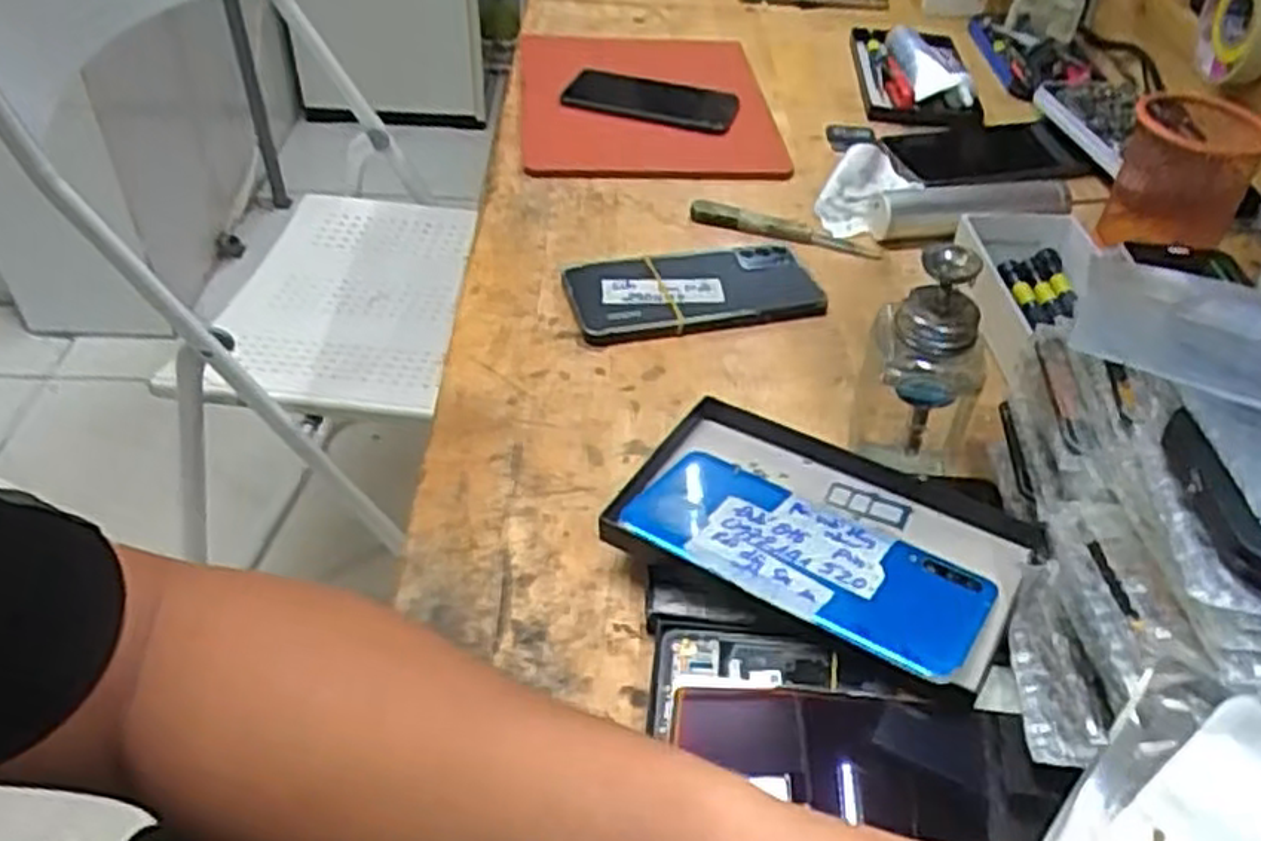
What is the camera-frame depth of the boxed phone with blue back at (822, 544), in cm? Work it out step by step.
Opposite edges: (646, 459), (1009, 621)
Physical size parallel to the image plane ≈ 18.1 cm
Size in pixels = √((1009 − 646)² + (621 − 459)²) = 398 px
Focal length ≈ 980 px
Depth = focal length × physical size / size in pixels = 980 × 18.1 / 398 = 44.6 cm
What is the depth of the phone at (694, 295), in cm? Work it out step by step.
Opposite edges: (571, 308), (812, 275)
Physical size parallel to the image plane ≈ 15.4 cm
Size in pixels = √((812 − 571)² + (308 − 275)²) = 243 px
Depth = focal length × physical size / size in pixels = 980 × 15.4 / 243 = 62.1 cm
